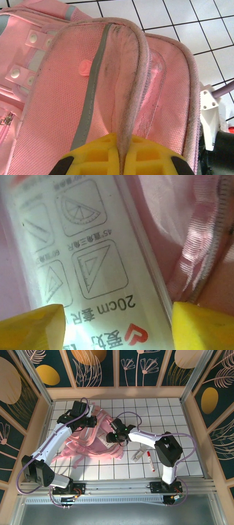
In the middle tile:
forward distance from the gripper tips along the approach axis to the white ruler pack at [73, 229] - 3.1 centimeters
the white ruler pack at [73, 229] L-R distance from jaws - 2.1 centimeters left
